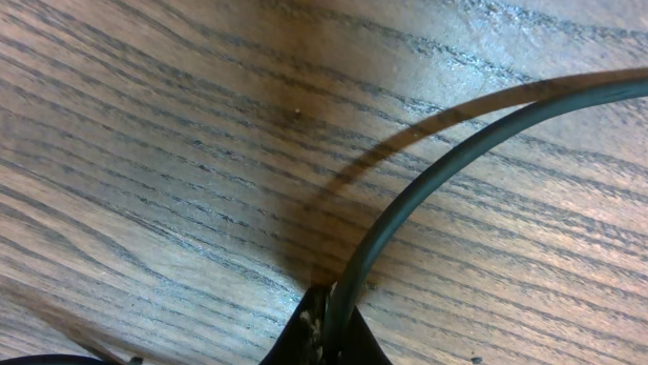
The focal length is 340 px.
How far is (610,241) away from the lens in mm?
88

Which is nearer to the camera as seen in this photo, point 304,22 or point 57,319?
point 304,22

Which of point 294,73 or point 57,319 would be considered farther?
point 57,319

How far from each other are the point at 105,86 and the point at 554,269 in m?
0.121

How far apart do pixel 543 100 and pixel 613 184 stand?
3.0cm

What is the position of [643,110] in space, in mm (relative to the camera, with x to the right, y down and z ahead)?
(72, -16, 76)

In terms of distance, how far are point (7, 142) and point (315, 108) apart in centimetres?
7.3

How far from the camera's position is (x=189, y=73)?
0.075 metres

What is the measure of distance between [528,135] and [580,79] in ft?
0.050

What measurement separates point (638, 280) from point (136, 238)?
13.7 cm

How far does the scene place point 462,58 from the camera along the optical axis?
2.84 inches

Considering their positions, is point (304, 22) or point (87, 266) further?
point (87, 266)

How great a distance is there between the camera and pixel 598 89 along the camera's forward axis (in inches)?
2.89

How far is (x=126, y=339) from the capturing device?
0.337 feet

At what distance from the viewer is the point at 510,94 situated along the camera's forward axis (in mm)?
75

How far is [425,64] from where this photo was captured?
0.073 m

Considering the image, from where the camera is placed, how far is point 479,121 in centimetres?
7.7

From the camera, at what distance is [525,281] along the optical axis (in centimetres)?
9.3

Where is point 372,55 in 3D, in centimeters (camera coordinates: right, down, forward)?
(1.0, -2.7, 7.3)

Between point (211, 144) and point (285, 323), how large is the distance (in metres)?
0.055

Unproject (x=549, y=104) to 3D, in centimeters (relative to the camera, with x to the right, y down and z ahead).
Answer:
(5.0, -1.7, 7.5)
